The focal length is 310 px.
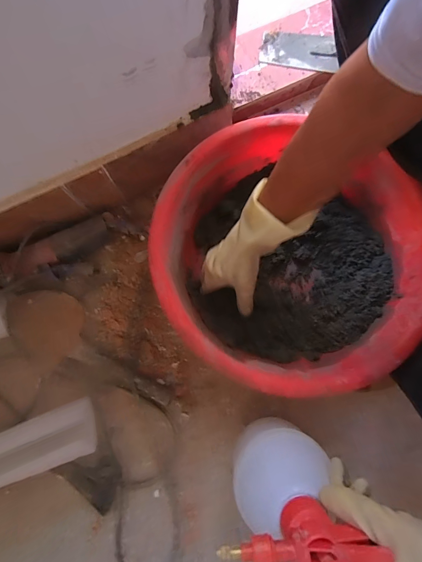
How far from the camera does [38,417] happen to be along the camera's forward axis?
1.842 feet

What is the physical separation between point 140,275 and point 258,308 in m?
0.236

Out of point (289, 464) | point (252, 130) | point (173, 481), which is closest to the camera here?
point (289, 464)

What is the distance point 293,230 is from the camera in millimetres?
417

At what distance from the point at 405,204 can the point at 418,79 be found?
31.5cm

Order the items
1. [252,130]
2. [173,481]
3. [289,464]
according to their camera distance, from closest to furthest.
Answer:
1. [289,464]
2. [252,130]
3. [173,481]

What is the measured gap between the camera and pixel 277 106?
0.698 metres

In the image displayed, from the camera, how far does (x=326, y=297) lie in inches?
23.64

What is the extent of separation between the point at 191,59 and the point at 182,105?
0.278 ft

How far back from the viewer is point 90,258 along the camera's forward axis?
607mm

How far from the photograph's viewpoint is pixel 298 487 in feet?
1.287

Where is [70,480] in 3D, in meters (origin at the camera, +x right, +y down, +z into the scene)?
(-0.240, 0.336, 0.551)

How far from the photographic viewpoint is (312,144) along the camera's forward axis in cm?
31.6

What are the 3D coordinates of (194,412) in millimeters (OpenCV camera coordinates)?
(-32, 235, 582)

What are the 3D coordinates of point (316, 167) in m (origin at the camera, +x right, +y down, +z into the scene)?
(0.115, -0.127, 0.334)

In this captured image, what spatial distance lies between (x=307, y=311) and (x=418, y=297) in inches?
7.11

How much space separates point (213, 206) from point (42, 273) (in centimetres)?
34.8

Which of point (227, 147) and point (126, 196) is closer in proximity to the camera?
point (227, 147)

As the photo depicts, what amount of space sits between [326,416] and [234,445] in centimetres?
17.1

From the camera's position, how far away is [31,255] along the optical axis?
561mm

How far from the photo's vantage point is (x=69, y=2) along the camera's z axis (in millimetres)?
344

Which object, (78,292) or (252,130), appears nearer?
(252,130)

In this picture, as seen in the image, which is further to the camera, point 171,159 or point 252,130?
point 171,159
